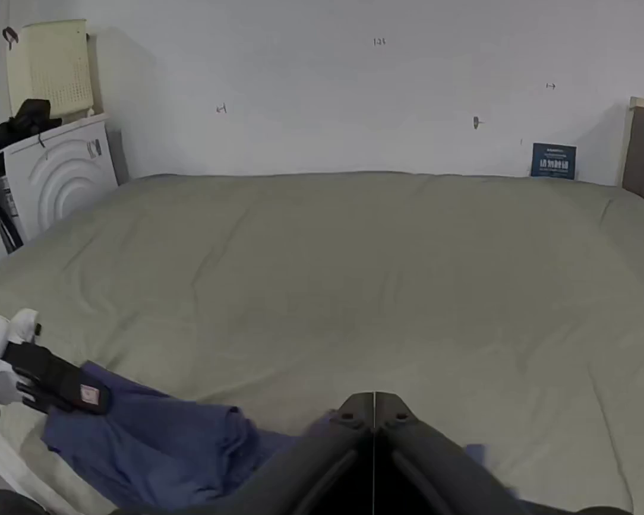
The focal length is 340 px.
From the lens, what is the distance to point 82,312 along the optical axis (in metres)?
0.526

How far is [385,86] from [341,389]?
3.359 ft

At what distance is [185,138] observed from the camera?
4.410ft

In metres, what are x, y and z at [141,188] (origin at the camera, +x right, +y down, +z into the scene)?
(-0.717, -0.260, 1.208)

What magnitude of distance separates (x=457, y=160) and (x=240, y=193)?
0.748 metres

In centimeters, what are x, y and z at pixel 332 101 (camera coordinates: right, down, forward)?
(2.4, -55.4, 112.0)

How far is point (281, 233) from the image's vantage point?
72.7 cm

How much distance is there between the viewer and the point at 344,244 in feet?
2.150

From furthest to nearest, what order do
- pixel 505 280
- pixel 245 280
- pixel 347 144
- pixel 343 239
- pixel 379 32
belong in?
1. pixel 347 144
2. pixel 379 32
3. pixel 343 239
4. pixel 245 280
5. pixel 505 280

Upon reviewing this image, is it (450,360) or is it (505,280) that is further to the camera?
(505,280)

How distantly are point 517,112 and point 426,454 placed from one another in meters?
1.224

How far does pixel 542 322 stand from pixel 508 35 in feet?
3.271

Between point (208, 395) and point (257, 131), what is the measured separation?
3.601 ft

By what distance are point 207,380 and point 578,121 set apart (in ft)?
4.328

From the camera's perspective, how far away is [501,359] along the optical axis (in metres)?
0.357

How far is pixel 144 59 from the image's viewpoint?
1.217 meters

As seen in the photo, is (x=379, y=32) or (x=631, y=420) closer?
(x=631, y=420)

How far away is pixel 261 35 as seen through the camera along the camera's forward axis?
106.1 centimetres

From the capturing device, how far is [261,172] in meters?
1.325

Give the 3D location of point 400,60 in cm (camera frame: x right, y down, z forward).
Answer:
(24.5, -66.4, 99.0)

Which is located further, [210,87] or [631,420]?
[210,87]

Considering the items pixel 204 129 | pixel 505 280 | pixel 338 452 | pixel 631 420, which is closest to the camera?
pixel 338 452

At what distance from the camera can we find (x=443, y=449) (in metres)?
0.070
